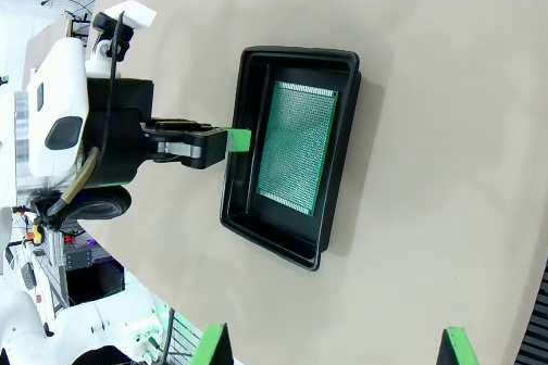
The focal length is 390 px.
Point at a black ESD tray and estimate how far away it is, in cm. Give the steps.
Location: (294, 235)
Edge pixels: (272, 251), (304, 48)
Size in the image = √((304 − 272)² + (251 − 48)²) = 206 px
Actual size ≈ 19.1 cm
Depth = focal length × actual size ÷ size in the image = 390 × 19.1 ÷ 206 = 36.2 cm
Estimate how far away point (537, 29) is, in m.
0.226
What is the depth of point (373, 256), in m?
0.338
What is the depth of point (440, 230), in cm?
29.7
